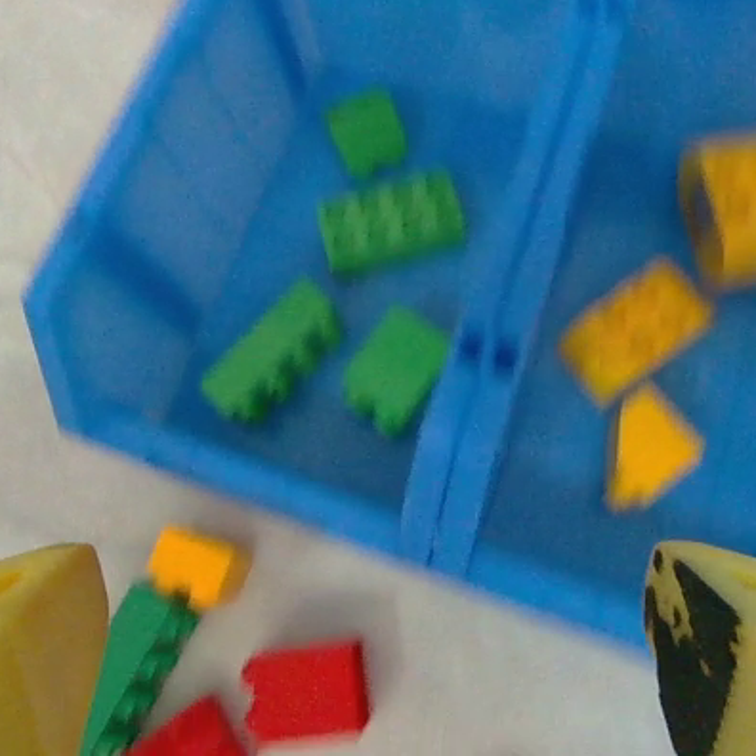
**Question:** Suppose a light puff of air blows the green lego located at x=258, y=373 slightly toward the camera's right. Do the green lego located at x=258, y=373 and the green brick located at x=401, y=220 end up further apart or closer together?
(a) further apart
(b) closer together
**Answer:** (b) closer together

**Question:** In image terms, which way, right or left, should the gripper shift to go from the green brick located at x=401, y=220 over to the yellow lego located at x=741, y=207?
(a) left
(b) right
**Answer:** (b) right

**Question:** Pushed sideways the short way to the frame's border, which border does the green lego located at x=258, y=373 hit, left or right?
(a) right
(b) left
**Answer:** (b) left

